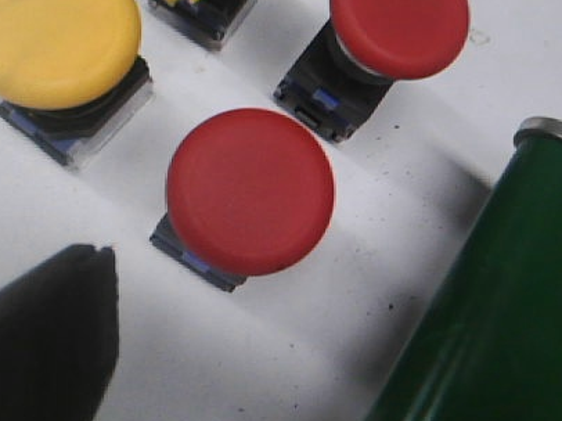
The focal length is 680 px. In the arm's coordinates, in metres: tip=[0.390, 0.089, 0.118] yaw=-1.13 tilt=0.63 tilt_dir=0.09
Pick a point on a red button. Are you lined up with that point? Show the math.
Red button: at (251, 190)
Spot straight below the gripper: (250, 308)
Gap right in the image ≈ -0.012 m
Gap up in the image ≈ 0.027 m
Image right, in the arm's axes = (cos(yaw), sin(yaw)) = (cos(-1.13), sin(-1.13)) = (0.427, -0.904)
Image up, in the arm's axes = (-sin(yaw), cos(yaw)) = (0.904, 0.427)
Move = gap right × image right + gap up × image up = -0.012 × (0.427, -0.904) + 0.027 × (0.904, 0.427) = (0.019, 0.022) m
Target = tip + move = (0.390, 0.089) + (0.019, 0.022) = (0.409, 0.111) m
Distance to move = √(0.019² + 0.022²) = 0.029 m
Lined up (within 0.02 m)? 0.029 ≥ 0.02, so no
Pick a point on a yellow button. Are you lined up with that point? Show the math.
Yellow button: at (47, 24)
Spot straight below the gripper: (250, 308)
Gap right in the image ≈ -0.059 m
Gap up in the image ≈ 0.061 m
Image right, in the arm's axes = (cos(yaw), sin(yaw)) = (cos(-1.13), sin(-1.13)) = (0.427, -0.904)
Image up, in the arm's axes = (-sin(yaw), cos(yaw)) = (0.904, 0.427)
Move = gap right × image right + gap up × image up = -0.059 × (0.427, -0.904) + 0.061 × (0.904, 0.427) = (0.030, 0.079) m
Target = tip + move = (0.390, 0.089) + (0.030, 0.079) = (0.420, 0.168) m
Distance to move = √(0.030² + 0.079²) = 0.085 m
Lined up (within 0.02 m)? 0.085 ≥ 0.02, so no
